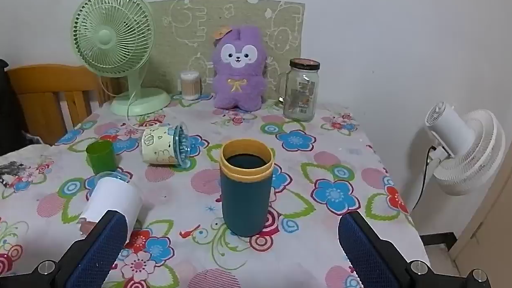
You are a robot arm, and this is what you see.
Quick one: depth of the plush at pixel (240, 68) in inches? Just the number.
23.7

The teal cup at pixel (246, 189): how wide in inches? Just the number.
2.2

what length is the teal cup at pixel (246, 189)
I need it in inches. Just the number.
4.8

Measure how far the plush at pixel (240, 68) and the teal cup at pixel (246, 189) are from each other. I need it in inches. Just the number.
16.3

